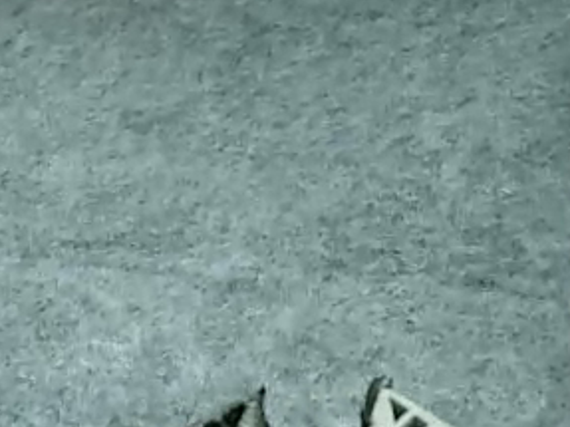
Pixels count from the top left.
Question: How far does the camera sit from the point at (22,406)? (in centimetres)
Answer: 21.6 centimetres

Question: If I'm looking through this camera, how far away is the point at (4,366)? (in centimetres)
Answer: 22.4 centimetres

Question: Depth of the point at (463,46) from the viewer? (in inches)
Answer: 10.1 inches

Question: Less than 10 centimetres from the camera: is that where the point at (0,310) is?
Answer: no

